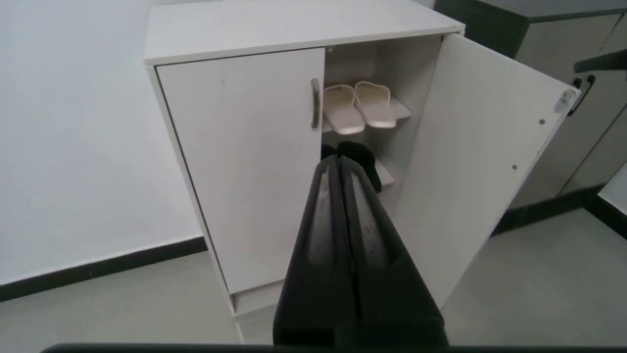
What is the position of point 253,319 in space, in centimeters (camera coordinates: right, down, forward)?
(-18.9, 43.4, 100.1)

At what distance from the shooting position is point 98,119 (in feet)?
2.46

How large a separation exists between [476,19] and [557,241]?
101.4 cm

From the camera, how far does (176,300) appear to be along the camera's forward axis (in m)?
1.03

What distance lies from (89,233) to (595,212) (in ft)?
6.59

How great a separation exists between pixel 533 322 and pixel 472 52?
3.146 feet

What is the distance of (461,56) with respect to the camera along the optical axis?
58.6 cm

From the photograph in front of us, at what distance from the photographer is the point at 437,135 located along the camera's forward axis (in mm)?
708

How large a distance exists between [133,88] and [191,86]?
1.186 feet

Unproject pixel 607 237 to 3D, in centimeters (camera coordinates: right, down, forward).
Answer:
(119.8, 23.3, 129.6)

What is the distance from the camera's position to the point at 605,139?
1.06m

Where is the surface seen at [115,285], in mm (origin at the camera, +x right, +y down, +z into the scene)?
(-660, 350, 1056)

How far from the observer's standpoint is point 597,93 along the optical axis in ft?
2.79

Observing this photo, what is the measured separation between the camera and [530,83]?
1.620ft

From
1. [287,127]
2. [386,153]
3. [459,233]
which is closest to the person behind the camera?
[287,127]

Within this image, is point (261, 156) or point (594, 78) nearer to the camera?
point (261, 156)

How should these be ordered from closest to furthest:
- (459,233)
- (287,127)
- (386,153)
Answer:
(287,127), (459,233), (386,153)

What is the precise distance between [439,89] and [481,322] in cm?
80.9

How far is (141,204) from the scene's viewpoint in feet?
3.12

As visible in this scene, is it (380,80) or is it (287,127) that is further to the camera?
(380,80)

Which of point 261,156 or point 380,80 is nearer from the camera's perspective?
point 261,156

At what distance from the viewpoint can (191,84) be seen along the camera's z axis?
0.46 m

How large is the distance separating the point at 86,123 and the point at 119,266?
1.802 feet
